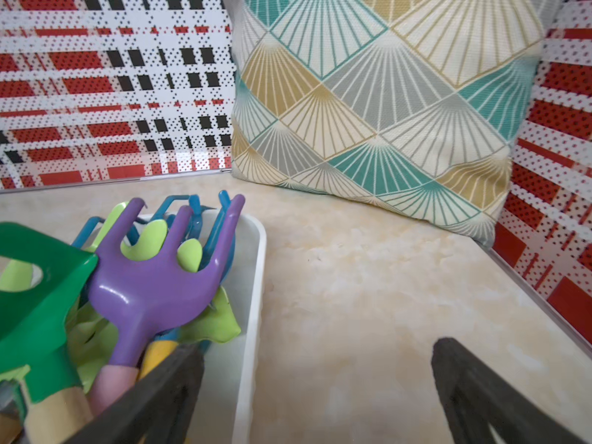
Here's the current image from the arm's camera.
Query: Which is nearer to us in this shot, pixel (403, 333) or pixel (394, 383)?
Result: pixel (394, 383)
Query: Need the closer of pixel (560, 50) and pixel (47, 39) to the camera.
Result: pixel (560, 50)
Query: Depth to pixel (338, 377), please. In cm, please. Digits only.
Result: 18.5
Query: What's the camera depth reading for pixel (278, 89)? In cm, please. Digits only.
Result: 28.6
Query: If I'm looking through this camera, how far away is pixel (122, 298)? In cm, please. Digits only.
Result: 14.6
